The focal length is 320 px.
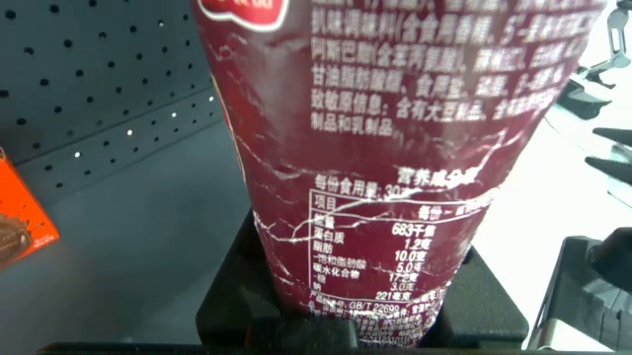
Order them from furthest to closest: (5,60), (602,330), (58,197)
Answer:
(602,330) → (58,197) → (5,60)

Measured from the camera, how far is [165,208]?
292 mm

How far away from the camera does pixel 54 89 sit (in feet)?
0.77

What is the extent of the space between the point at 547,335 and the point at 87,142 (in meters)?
0.52

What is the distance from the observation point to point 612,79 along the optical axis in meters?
1.18

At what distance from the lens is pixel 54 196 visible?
0.879 ft

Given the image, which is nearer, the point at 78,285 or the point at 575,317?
the point at 78,285

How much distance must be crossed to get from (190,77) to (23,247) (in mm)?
200

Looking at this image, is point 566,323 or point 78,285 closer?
point 78,285

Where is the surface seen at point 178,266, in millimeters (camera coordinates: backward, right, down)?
(-261, -112, 69)

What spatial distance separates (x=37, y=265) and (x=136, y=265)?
2.56 inches

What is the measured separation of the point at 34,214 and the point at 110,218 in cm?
5.1

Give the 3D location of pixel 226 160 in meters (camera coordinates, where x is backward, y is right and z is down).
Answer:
(-0.357, -0.100, -0.025)

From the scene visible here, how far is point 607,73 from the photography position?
1186mm

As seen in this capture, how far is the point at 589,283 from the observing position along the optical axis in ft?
1.33

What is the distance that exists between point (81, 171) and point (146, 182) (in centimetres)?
5.2

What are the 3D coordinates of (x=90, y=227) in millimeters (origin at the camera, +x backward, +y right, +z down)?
(-260, -185, 37)

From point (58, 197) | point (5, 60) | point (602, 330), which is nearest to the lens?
point (5, 60)

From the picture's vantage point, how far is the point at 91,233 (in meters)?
0.26

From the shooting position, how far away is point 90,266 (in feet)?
0.79

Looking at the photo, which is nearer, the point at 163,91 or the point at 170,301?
the point at 170,301

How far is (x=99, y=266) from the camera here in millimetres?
242

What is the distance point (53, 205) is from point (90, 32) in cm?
14.5
